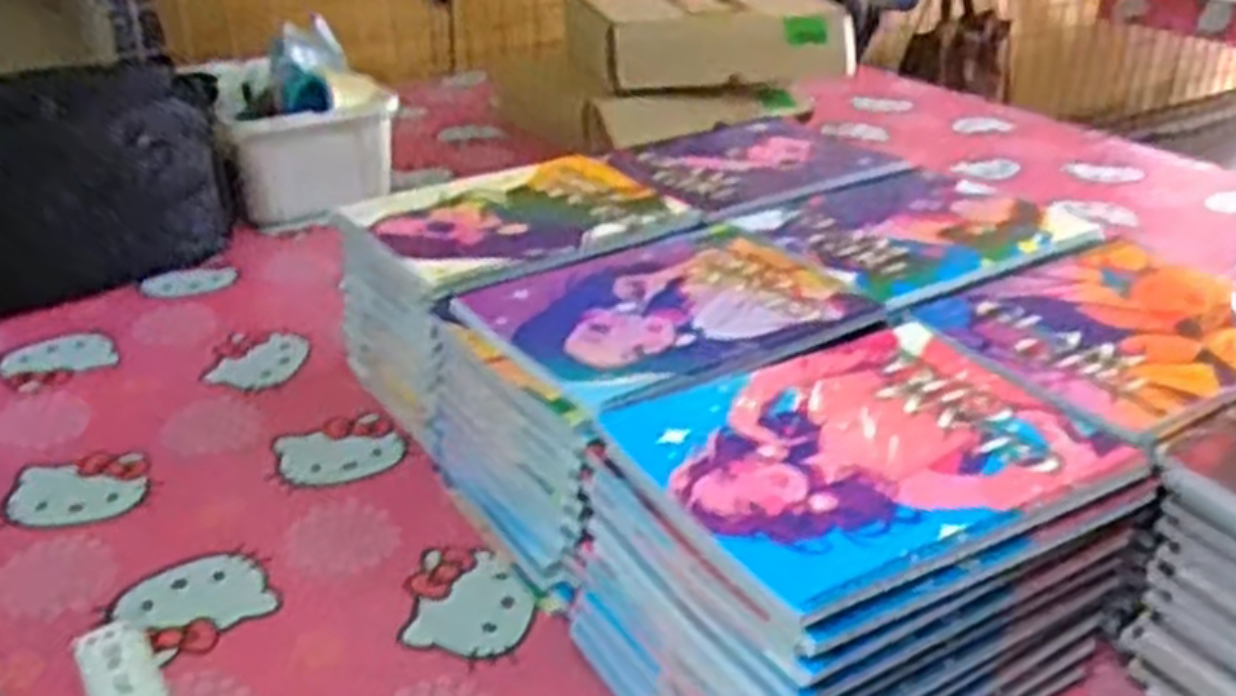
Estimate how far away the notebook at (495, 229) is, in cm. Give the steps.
Endpoints: (335, 220), (701, 215)
True span ≈ 24.1 cm
Span in the image = √((701 − 335)² + (220 − 215)²) = 366 px
Focal length ≈ 1130 px
Depth = focal length × true span / span in the image = 1130 × 24.1 / 366 = 74.4 cm
